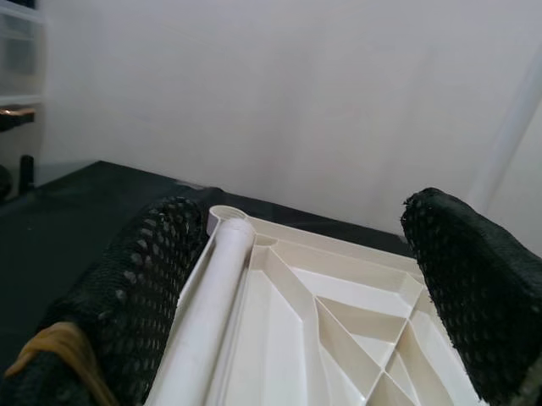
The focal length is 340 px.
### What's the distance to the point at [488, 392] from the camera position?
It's about 67 mm away.

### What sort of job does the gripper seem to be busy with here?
Handling or assembling plastic parts

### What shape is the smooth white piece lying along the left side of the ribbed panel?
A long cylinder

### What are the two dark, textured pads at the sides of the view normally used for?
Gripping objects

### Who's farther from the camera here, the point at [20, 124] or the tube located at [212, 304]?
The point at [20, 124], by depth.

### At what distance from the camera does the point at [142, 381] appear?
Looks like 66 mm.

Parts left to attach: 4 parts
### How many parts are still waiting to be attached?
There are 4 parts left to attach.

